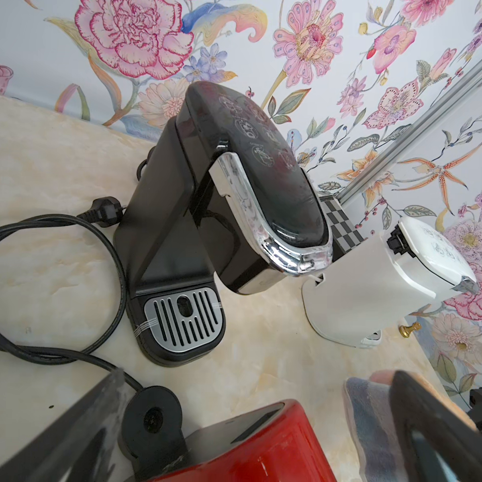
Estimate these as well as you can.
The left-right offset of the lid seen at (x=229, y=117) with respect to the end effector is 2.6 cm to the left.
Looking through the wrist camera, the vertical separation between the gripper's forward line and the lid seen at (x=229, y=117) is 6.7 cm up.
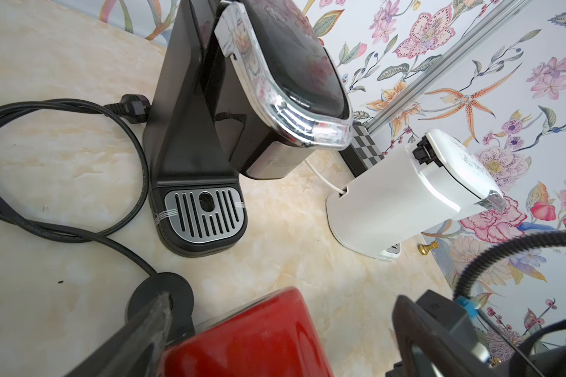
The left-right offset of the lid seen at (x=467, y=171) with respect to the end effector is 25.9 cm to the right.
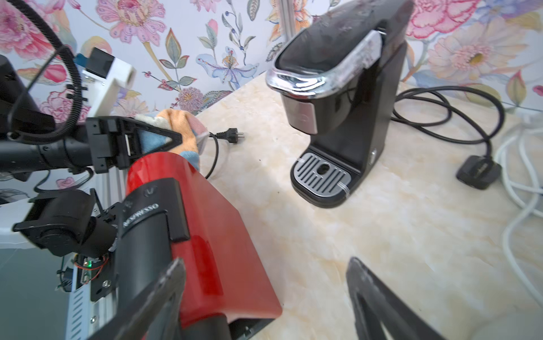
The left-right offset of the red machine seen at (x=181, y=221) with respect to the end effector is 7.5 cm to the left.
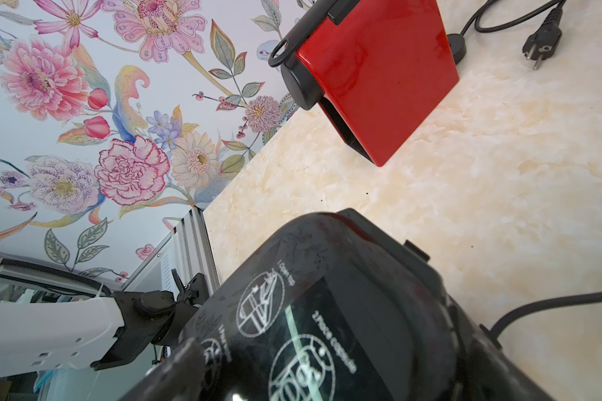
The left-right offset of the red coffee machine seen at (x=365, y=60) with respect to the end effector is 3.6 cm to the right.
